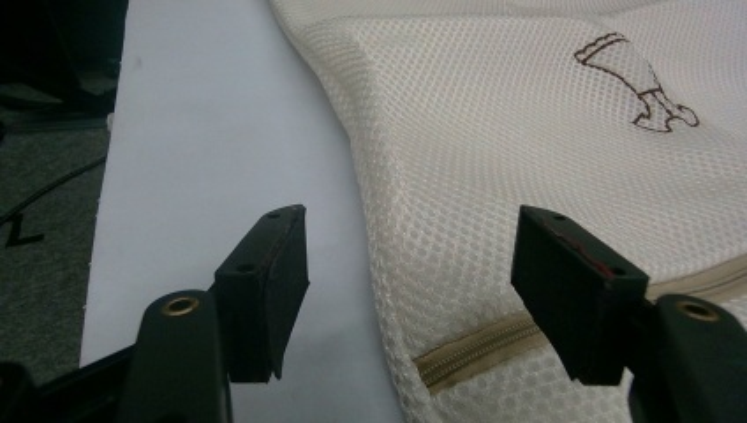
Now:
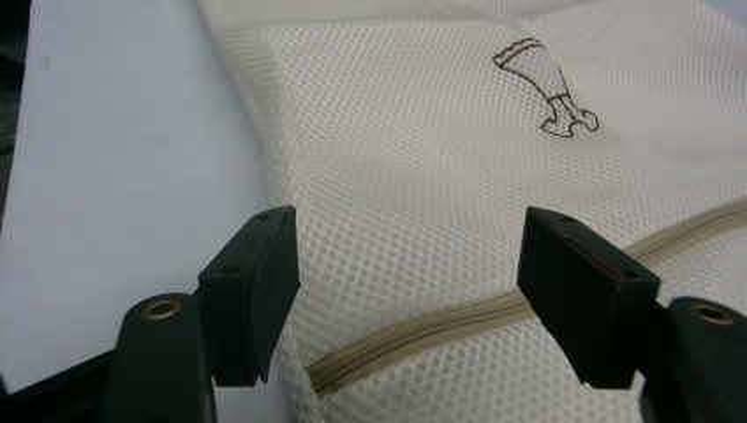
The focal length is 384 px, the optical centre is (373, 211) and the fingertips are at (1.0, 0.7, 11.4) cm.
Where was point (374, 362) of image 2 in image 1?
[493, 355]
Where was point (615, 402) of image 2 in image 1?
out of view
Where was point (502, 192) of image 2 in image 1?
[603, 186]
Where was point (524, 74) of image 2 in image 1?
[610, 70]
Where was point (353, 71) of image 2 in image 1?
[435, 64]
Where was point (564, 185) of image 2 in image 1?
[672, 180]
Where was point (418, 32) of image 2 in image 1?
[498, 27]
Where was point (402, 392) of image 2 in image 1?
[531, 390]
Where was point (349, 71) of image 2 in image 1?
[432, 64]
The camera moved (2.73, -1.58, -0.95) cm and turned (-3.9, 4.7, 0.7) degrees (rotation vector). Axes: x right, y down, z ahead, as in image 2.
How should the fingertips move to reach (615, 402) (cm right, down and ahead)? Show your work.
In image 1: out of view, so can't triangulate
Depth ≈ 12.1 cm
Right of the camera = (x − centre x) × depth ÷ focal length = (615 − 373) × 12.1 ÷ 384 = 7.6 cm
Down from the camera = (y − centre y) × depth ÷ focal length = (402 − 211) × 12.1 ÷ 384 = 6.0 cm
Offset = (right, down, depth) − fingertips = (7.6, 6.0, 12.1) − (1.0, 0.7, 11.4) = (6.6, 5.3, 0.7) cm
Would the fingertips close on that exact spot? no
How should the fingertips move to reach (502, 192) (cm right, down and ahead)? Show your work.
In image 1: (603, 186)
Lens distortion: small
Without the rotation = (603, 186) rotated by (3.9, -4.7, -0.7) degrees = (563, 159)
Shift in x = 563 − 502 = 61 px
Pixels from centre = 563 − 373 = 190 px
Depth = (focal length × move right − pixels from centre × move ahead) ÷ shift = (384 × 2.73 − 190 × (-0.95)) ÷ 61 = (1048.32 − (-180.5)) ÷ 61 = 1228.82 ÷ 61 = 20.1 cm
Right of the camera = (x − centre x) × depth ÷ focal length = (502 − 373) × 20.1 ÷ 384 = 6.8 cm
Down from the camera = (y − centre y) × depth ÷ focal length = (192 − 211) × 20.1 ÷ 384 = -1.0 cm
Offset = (right, down, depth) − fingertips = (6.8, -1.0, 20.1) − (1.0, 0.7, 11.4) = (5.8, -1.7, 8.7) cm
Would the fingertips close on that exact spot? no
